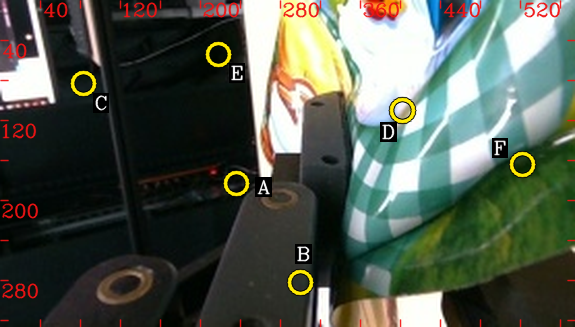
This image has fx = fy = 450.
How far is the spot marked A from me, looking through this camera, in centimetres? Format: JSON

{"answer_cm": 191.9}

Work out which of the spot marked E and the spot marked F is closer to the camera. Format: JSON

{"answer": "spot marked F"}

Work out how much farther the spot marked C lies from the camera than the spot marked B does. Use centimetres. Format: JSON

{"answer_cm": 165.7}

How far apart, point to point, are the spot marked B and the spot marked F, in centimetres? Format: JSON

{"answer_cm": 3.3}

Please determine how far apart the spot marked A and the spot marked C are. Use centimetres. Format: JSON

{"answer_cm": 68.8}

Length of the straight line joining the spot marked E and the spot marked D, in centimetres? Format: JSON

{"answer_cm": 192.2}

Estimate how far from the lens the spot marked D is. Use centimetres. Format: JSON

{"answer_cm": 6.9}

